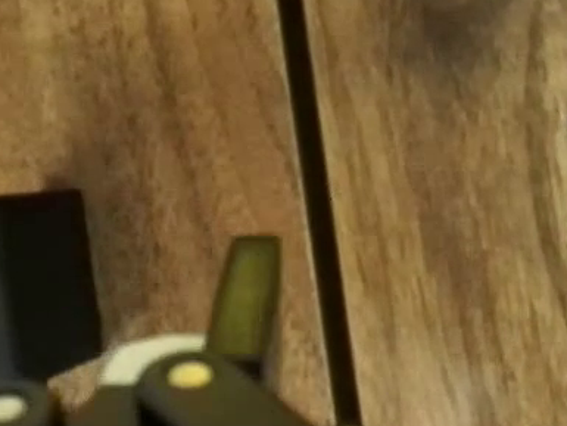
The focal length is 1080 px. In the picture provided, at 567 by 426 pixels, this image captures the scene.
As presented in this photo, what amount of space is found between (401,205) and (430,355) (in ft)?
0.087

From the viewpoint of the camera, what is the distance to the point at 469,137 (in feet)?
0.611

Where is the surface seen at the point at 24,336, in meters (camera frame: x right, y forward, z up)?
(-0.043, 0.182, -0.020)

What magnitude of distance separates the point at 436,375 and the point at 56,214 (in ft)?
0.242

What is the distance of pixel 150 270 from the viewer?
20.5 centimetres

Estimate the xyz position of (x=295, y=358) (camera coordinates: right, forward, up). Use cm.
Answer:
(0.2, 19.5, -2.6)

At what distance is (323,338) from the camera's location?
7.60 inches

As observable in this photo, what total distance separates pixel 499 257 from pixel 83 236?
0.254 feet

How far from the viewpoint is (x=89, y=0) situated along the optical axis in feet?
0.676

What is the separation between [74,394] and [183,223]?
39 millimetres

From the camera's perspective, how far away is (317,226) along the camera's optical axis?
0.197 m

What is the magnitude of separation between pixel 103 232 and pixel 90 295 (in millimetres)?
12

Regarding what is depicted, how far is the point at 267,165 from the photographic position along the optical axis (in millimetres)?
195

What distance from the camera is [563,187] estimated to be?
18.2cm

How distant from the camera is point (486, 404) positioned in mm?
185

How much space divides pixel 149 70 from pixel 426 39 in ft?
0.171

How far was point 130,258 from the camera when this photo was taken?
0.206m

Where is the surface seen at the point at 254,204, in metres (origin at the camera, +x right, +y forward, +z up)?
(-0.005, 0.197, 0.002)
